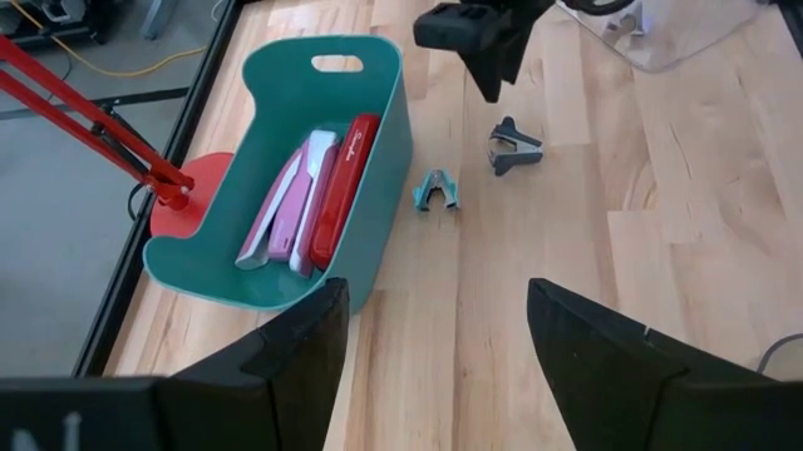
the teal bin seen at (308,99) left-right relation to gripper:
Left
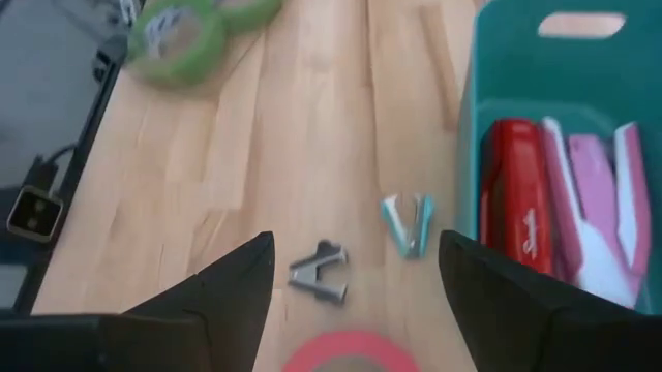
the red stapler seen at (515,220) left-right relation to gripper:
Right
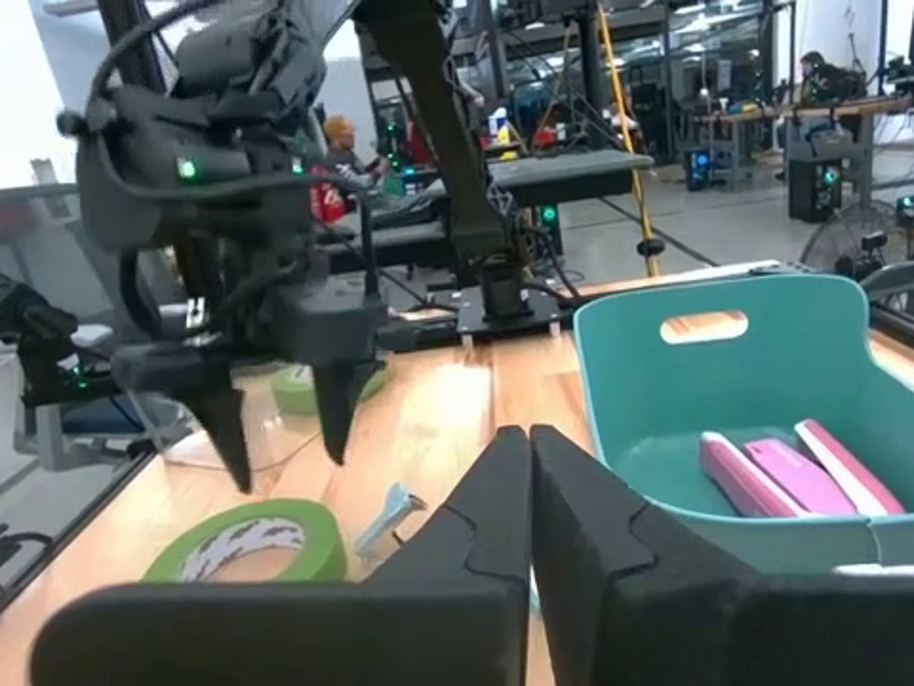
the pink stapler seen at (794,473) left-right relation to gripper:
Right
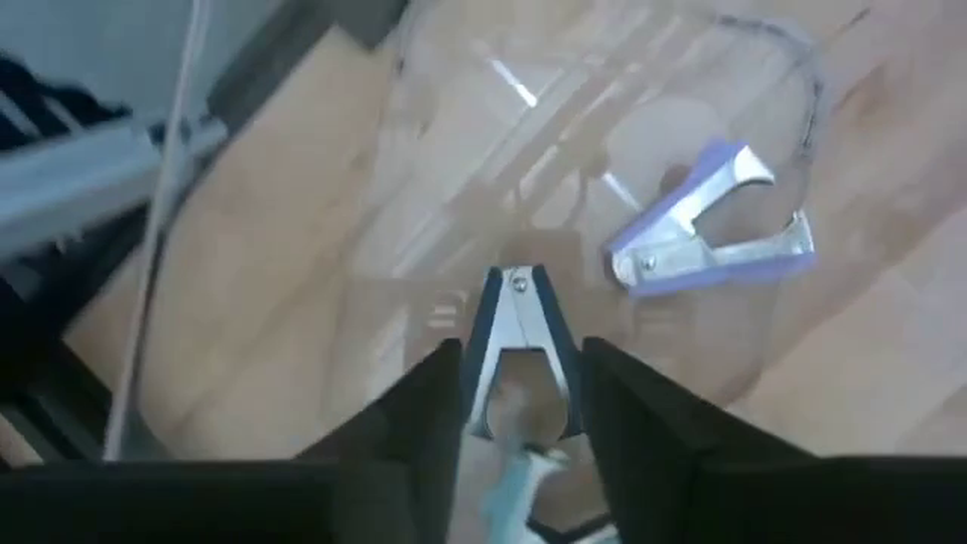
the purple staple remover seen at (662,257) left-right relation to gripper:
Right
